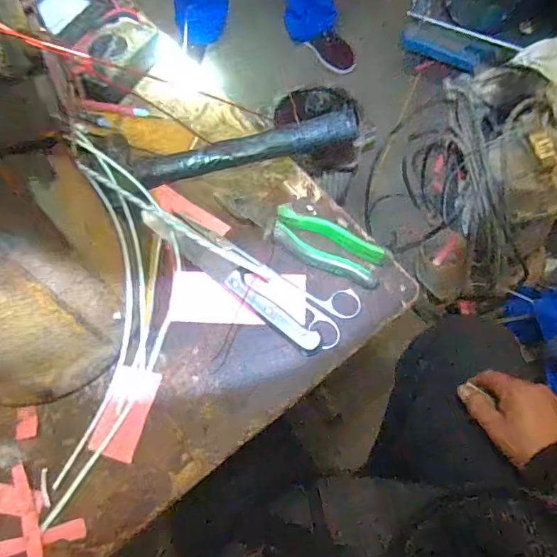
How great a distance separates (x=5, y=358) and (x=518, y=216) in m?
0.798

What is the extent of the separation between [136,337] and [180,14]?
123.8cm

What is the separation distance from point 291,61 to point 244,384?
1453 millimetres

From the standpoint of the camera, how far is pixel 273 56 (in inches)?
63.89

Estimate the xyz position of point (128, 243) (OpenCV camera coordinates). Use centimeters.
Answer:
(-14.7, -3.4, 45.4)

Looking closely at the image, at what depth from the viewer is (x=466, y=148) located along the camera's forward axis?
2.792ft

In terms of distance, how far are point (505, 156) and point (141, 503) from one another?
75.2 cm

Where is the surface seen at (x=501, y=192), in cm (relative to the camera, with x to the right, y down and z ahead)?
(38.4, -14.9, 79.9)

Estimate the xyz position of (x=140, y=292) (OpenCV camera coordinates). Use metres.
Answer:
(-0.134, 0.013, 0.448)

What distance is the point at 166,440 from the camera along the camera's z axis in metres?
0.412

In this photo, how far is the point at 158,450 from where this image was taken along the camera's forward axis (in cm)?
40.9

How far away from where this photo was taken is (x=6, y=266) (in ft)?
0.913

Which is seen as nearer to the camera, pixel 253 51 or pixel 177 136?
pixel 177 136

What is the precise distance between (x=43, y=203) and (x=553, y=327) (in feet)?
2.515

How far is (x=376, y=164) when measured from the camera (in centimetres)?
123.4

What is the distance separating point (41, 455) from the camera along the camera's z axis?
407mm

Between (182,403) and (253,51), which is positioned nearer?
(182,403)

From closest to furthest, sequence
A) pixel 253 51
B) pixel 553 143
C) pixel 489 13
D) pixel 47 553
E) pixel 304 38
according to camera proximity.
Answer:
pixel 47 553 < pixel 553 143 < pixel 489 13 < pixel 304 38 < pixel 253 51

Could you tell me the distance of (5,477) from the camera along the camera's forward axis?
1.314 feet

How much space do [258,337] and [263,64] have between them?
1446mm

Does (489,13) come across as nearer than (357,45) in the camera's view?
Yes

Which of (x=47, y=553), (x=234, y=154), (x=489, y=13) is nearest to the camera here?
(x=47, y=553)

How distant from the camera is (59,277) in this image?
0.330m
